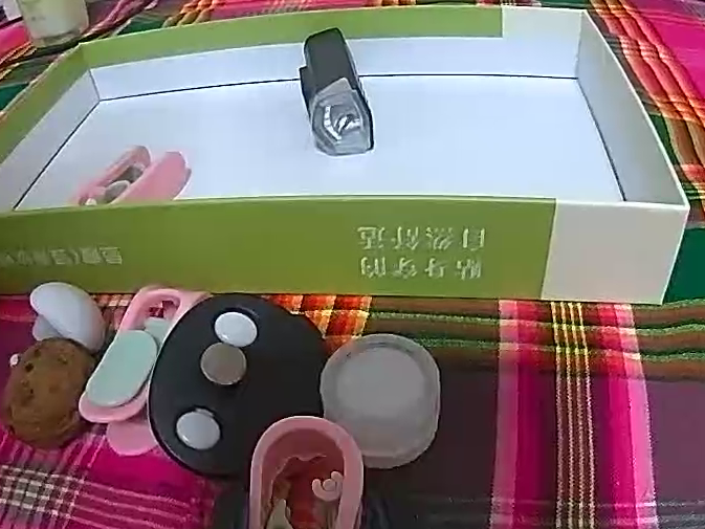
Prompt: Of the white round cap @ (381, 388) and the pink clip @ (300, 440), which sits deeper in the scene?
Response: the white round cap

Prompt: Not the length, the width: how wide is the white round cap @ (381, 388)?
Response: about 2.6 cm

